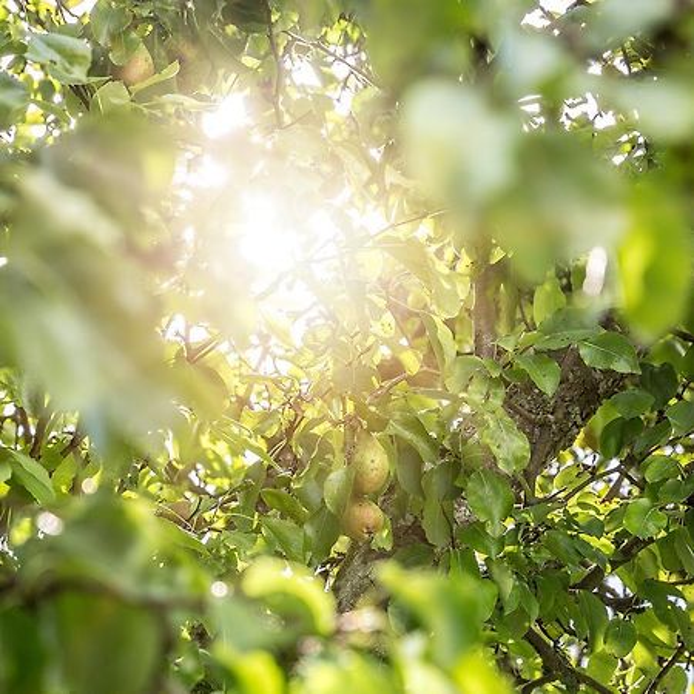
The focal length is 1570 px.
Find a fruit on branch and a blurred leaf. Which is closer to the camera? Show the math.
Fruit on branch: at (369, 464), depth ≈ 156.2 cm
Blurred leaf: at (292, 594), depth ≈ 84.6 cm
Comparison: 84.6 < 156.2
Closer to the camera: blurred leaf
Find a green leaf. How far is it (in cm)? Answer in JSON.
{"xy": [656, 262], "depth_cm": 77.9}
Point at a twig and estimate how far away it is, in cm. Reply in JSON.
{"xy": [333, 57], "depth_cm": 177.0}
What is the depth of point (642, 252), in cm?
77.9
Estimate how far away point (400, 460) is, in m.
1.62
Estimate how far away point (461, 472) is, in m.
1.59
